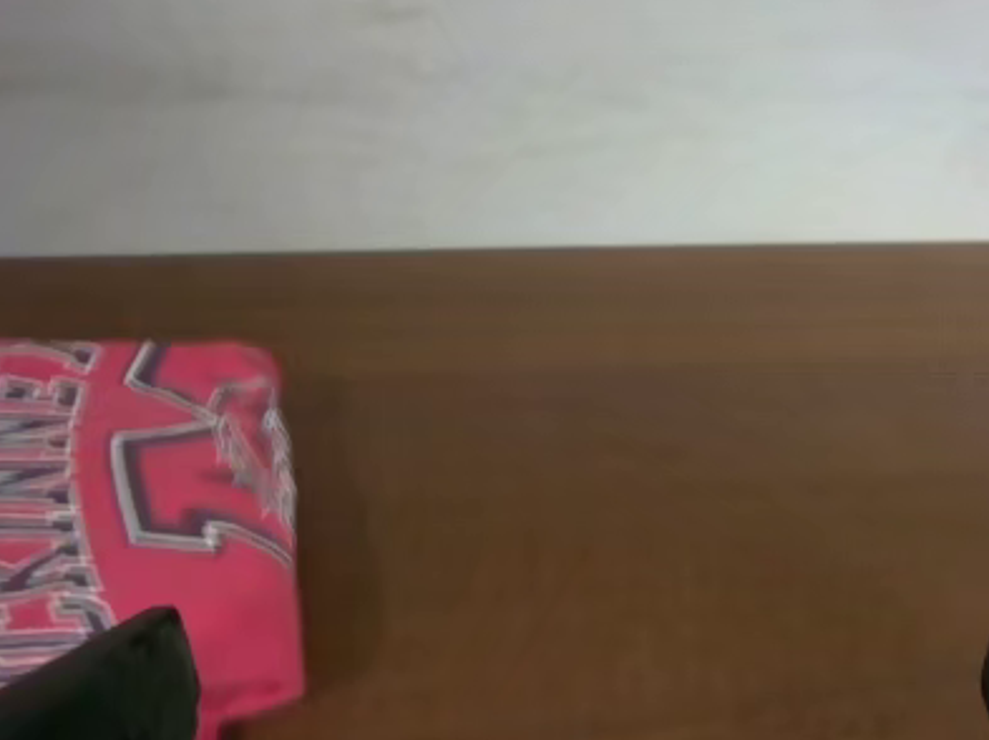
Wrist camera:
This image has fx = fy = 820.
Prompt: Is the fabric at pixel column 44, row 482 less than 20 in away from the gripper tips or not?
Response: yes

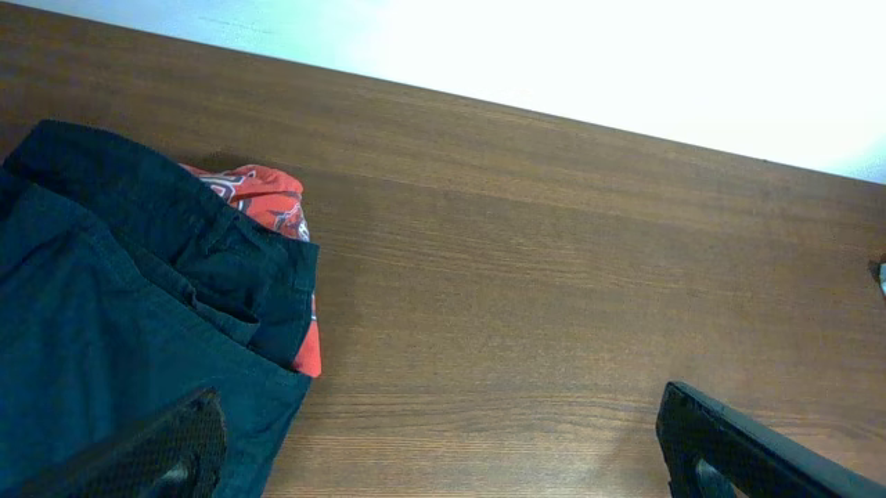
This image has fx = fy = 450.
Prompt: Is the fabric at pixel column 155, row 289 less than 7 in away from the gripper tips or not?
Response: no

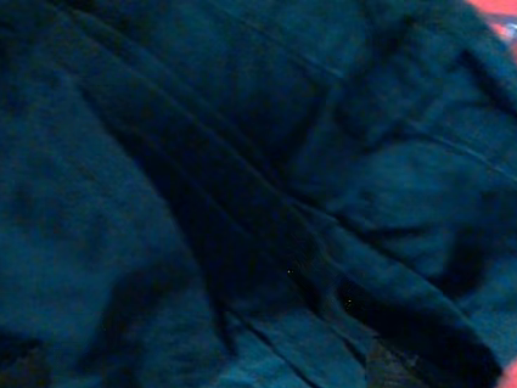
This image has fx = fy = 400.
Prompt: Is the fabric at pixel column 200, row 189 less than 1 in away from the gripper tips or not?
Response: no

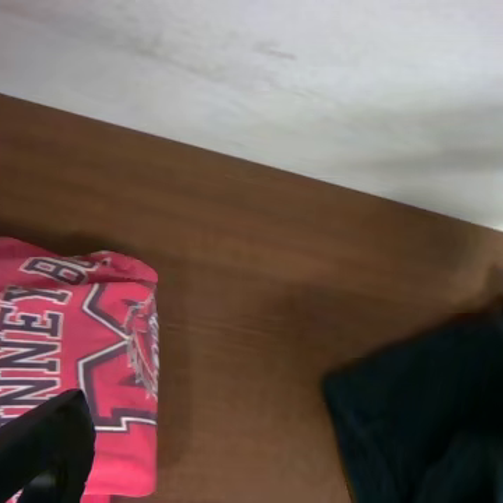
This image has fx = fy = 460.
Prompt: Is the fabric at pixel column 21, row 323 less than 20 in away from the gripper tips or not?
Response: yes

